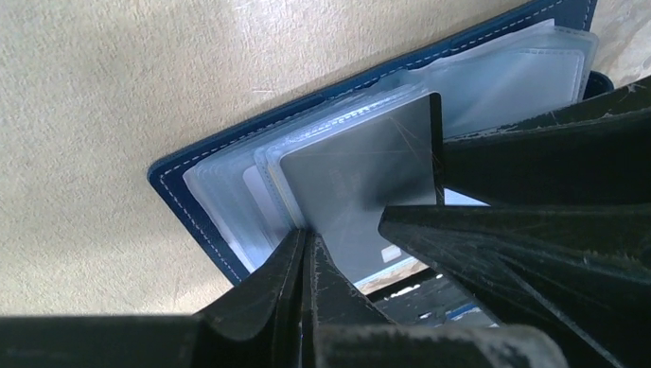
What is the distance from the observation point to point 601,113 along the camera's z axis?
114mm

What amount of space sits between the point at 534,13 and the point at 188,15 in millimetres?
109

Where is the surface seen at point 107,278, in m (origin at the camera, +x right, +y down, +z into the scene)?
(-0.079, 0.034, 0.147)

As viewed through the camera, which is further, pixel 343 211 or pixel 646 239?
pixel 343 211

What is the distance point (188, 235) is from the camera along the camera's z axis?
14.7cm

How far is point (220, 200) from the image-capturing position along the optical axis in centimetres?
13.0

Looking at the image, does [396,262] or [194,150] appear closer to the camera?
[194,150]

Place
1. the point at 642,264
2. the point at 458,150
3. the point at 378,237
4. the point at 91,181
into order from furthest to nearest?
the point at 378,237
the point at 458,150
the point at 91,181
the point at 642,264

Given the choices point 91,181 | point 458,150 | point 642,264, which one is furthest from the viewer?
point 458,150

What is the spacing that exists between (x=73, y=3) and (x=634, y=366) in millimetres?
155

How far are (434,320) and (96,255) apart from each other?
21.7 cm

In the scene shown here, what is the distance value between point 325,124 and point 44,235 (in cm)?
9.2

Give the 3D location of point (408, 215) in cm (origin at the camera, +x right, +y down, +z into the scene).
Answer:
(2.7, 1.0, 13.2)

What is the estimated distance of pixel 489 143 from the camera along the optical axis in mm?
133

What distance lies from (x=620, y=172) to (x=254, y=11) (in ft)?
0.372

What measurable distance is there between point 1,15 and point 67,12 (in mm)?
12

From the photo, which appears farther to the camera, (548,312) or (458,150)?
(458,150)

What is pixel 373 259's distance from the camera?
17.4 cm

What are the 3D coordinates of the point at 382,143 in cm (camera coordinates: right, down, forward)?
(1.9, -1.3, 13.3)

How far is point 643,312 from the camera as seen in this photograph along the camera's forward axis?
0.318ft

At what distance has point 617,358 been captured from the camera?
10.2 cm

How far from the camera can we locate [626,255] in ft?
0.282

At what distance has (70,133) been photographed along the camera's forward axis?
4.15 inches
